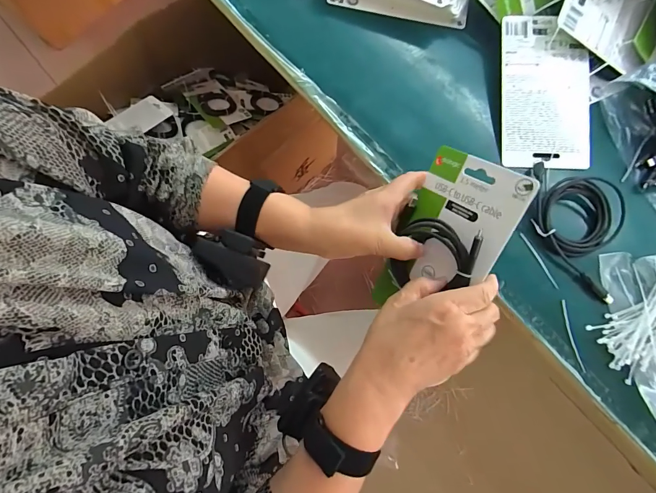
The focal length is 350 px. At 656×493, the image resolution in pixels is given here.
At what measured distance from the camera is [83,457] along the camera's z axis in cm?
15.9

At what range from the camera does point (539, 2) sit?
16.06 inches

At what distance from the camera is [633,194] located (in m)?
0.401

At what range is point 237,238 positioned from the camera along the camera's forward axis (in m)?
0.327

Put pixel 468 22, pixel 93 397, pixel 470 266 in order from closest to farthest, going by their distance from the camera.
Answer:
pixel 93 397
pixel 470 266
pixel 468 22

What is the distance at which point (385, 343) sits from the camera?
282 mm

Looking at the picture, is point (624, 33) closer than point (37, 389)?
No

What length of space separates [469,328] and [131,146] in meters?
0.337

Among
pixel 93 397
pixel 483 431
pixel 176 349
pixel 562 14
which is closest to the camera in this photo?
pixel 93 397

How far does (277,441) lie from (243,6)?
536mm

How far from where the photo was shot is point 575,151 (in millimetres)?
400

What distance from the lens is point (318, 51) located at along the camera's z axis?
43.9cm

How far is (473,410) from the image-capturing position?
110.9 centimetres

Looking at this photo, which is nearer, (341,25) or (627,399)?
(627,399)

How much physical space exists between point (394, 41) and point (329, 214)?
278 millimetres

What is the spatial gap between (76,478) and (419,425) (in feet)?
3.638

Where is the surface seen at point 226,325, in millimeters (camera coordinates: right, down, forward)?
(-87, 68, 297)

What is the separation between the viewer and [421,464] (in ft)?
3.343

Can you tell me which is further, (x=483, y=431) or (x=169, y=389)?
(x=483, y=431)

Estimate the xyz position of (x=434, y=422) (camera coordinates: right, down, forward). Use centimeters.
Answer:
(33.3, 55.2, 108.2)

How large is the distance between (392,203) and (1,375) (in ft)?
0.929

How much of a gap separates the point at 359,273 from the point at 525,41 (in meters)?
0.742

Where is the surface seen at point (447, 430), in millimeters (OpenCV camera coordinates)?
(366, 566, 1061)
